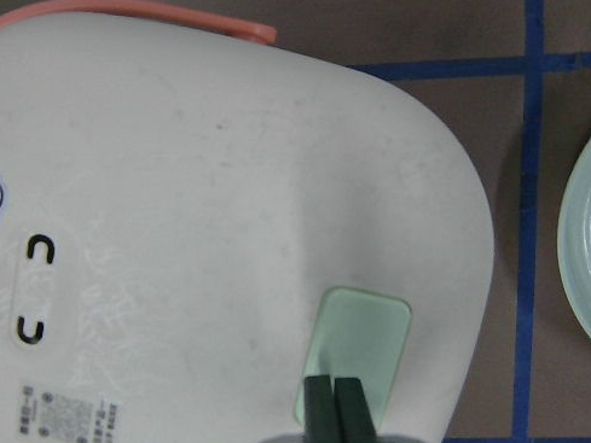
How far away from the viewer does the surface at (272, 155) sit, in m? No need to be exact.
Answer: Around 0.15 meters
quick q: the white rice cooker at pixel (166, 233) under 0.1 meters from the cam? Yes or no?
Answer: No
distance the white rice cooker at pixel (166, 233) and the pale mint button at pixel (355, 349)
In m, please. No need to be exact.
Answer: Around 0.06 meters
I want to know how far the surface at (293, 389) is from the camera. In m, please. No need to be exact.
Answer: Around 0.16 meters
